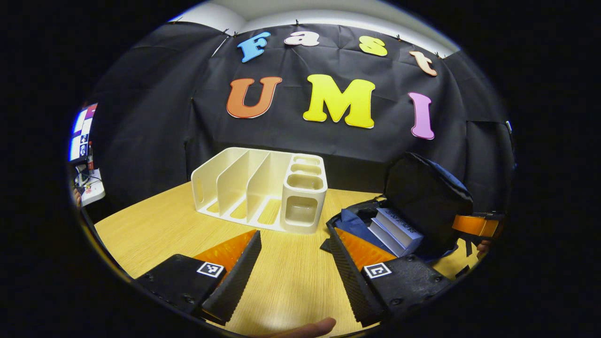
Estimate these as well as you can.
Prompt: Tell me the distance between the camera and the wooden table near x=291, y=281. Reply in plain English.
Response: Its depth is about 18.1 centimetres.

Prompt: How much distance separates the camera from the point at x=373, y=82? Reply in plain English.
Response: Estimated at 56.0 centimetres.

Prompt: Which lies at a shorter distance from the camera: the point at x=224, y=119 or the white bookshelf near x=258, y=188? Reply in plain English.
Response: That would be the white bookshelf near x=258, y=188.

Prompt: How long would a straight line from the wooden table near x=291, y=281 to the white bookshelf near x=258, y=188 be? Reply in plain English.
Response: Roughly 30.1 centimetres in a straight line.

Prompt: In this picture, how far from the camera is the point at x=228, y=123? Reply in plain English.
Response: Approximately 68.5 centimetres.

